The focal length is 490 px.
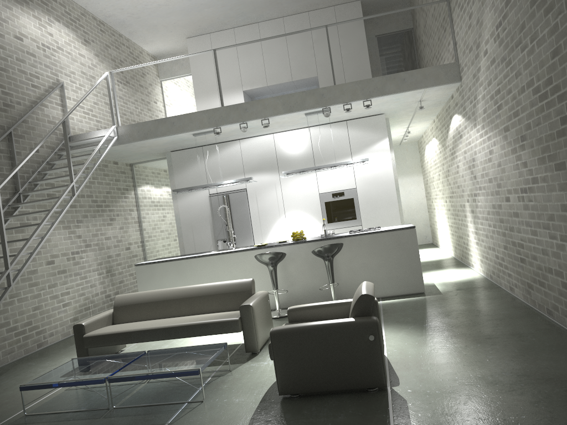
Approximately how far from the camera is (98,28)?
1006cm

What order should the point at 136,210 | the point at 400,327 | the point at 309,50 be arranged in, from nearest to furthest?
the point at 400,327 < the point at 136,210 < the point at 309,50

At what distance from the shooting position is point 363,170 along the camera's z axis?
906cm

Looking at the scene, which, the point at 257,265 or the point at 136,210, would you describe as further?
the point at 136,210

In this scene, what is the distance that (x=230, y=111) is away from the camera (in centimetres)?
794

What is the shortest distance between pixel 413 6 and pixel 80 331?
6422 mm

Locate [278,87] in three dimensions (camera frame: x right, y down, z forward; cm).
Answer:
(-11, -301, 1177)

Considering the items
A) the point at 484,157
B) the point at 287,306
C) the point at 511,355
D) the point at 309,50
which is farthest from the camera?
the point at 309,50

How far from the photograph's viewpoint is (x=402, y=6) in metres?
11.7

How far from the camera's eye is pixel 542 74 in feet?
13.7

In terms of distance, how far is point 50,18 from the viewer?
8459 mm

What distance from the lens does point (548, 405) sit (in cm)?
302

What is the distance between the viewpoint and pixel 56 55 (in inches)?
334

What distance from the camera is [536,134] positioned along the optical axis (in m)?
4.52

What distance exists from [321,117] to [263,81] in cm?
354

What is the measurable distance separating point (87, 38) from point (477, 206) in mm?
7830

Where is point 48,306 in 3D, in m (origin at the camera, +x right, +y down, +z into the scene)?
(-3.52, 1.41, 7.35)

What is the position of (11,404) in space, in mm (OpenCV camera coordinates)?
(-2577, 1816, 4649)

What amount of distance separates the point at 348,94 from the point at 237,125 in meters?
1.90

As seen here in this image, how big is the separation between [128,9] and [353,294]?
23.9ft

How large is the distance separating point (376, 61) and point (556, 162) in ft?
27.5

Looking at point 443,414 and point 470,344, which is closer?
point 443,414

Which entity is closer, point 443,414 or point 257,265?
point 443,414
